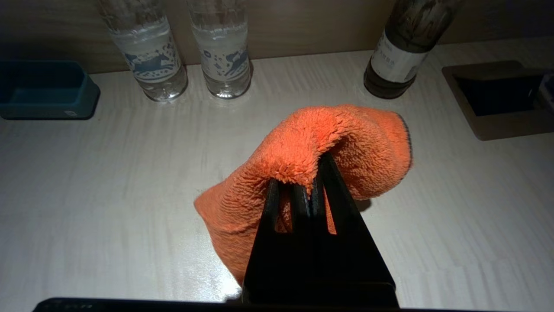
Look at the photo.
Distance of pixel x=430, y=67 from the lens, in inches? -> Approximately 17.3 inches.
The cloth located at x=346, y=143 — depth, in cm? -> Close to 13.5 centimetres.
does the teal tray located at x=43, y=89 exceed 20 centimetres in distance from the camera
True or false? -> True
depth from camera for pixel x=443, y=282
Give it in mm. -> It's about 305 millimetres away.
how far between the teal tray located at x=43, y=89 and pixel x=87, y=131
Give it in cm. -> Looks like 9.3 centimetres.
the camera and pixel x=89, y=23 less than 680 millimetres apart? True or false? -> True
